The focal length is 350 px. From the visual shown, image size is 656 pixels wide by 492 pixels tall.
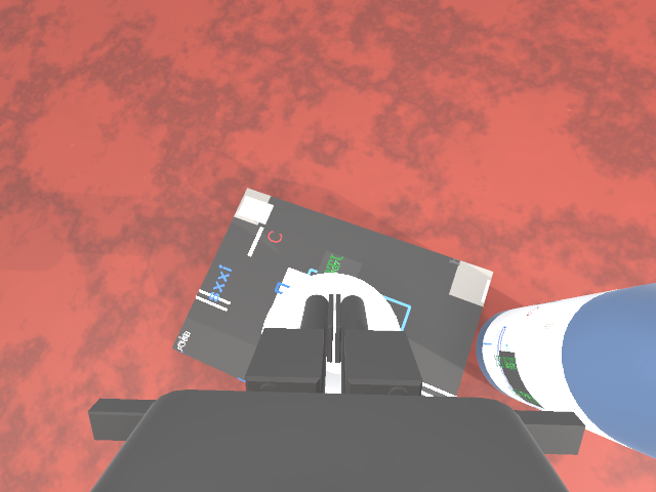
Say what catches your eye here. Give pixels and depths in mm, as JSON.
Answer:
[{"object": "bottle", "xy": [581, 361], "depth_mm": 126}, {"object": "book", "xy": [324, 244], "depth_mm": 263}]

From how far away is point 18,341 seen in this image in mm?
288

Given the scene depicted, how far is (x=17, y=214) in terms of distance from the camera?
1.050 ft

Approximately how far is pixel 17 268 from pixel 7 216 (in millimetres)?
54

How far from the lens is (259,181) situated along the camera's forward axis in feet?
0.989

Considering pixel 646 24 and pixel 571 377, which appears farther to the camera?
pixel 646 24

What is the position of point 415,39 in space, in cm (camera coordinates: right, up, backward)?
(8.1, 19.2, -32.1)

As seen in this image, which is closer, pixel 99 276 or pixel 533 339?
pixel 533 339

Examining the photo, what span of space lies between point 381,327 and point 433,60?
0.827ft

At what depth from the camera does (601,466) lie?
223 mm

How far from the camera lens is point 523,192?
274 millimetres

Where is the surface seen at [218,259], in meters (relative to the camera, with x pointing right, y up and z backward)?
(-0.085, -0.011, -0.269)

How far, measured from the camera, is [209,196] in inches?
11.94

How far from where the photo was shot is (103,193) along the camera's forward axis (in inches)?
12.44

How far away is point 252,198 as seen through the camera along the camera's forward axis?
0.279 metres

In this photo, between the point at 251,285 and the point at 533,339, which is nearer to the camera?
the point at 533,339

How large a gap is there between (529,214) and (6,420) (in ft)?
1.447

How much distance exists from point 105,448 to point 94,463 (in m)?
0.012
